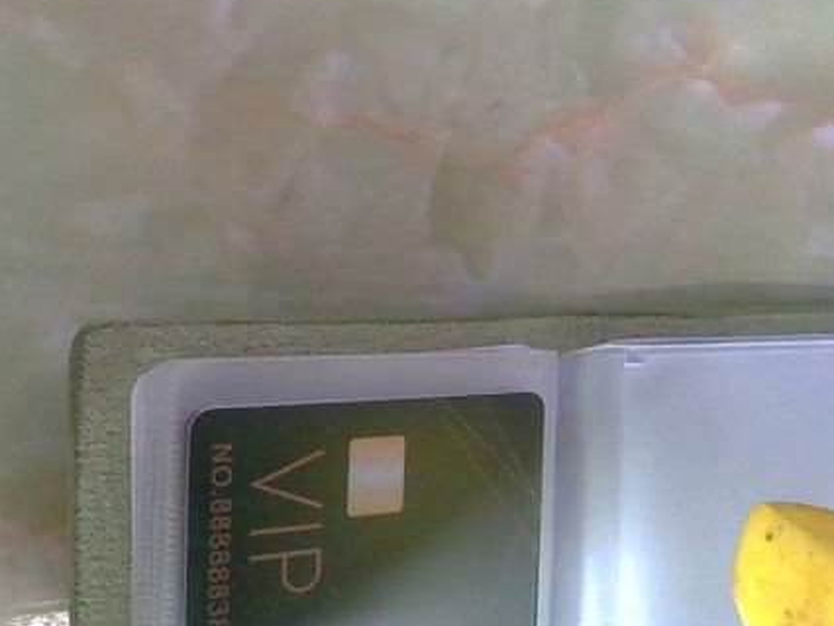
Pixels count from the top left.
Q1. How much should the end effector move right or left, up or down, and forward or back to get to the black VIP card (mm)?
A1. 2 mm to the right, 23 mm down and 6 mm forward, gripper frame.

